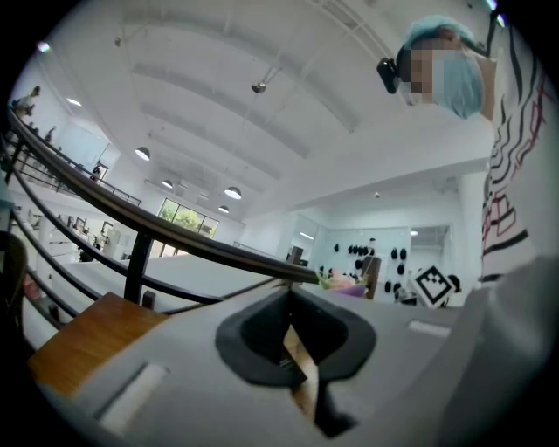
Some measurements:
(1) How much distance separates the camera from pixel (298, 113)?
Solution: Around 256 centimetres.
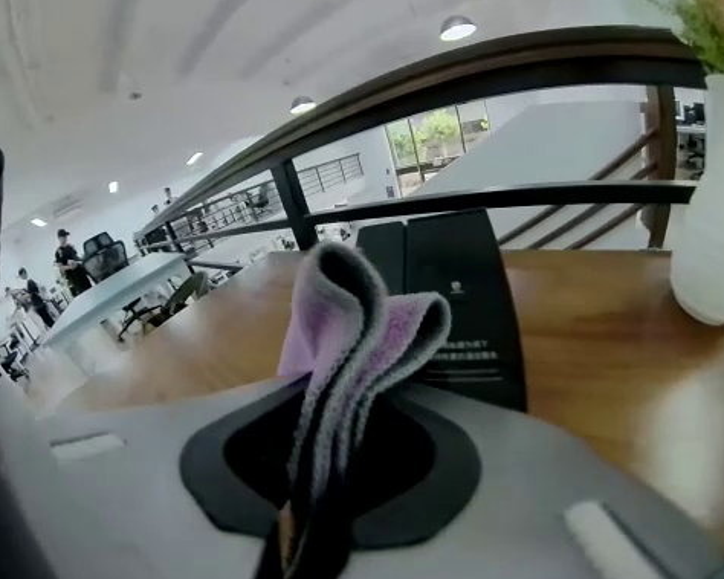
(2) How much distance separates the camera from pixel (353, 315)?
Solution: Around 9 centimetres.
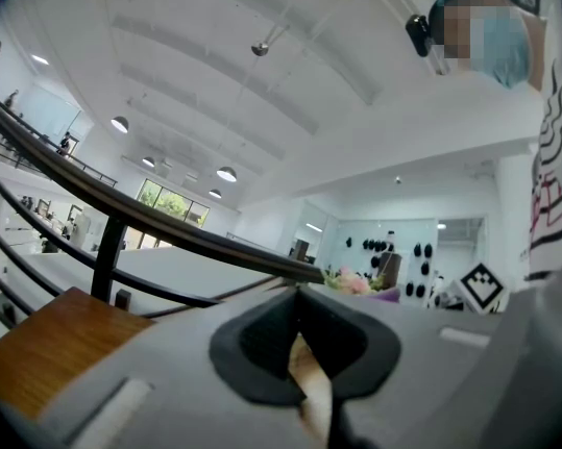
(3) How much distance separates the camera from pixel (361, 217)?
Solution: Around 446 centimetres.
